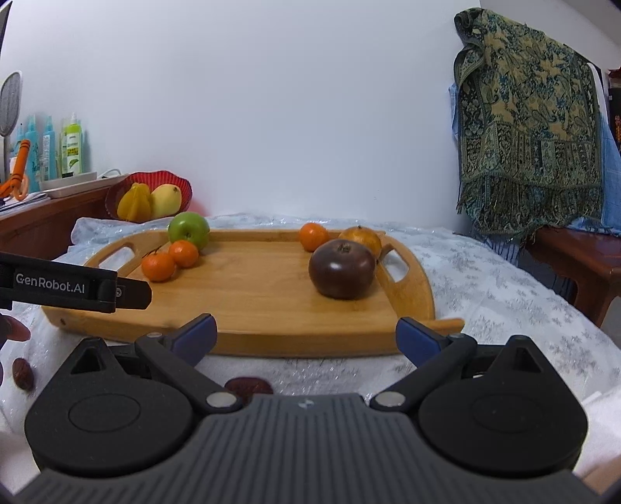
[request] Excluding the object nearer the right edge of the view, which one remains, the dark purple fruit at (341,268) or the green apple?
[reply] the green apple
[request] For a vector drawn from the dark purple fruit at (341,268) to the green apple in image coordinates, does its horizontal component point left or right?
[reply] left
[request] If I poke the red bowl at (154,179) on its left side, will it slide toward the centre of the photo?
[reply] yes
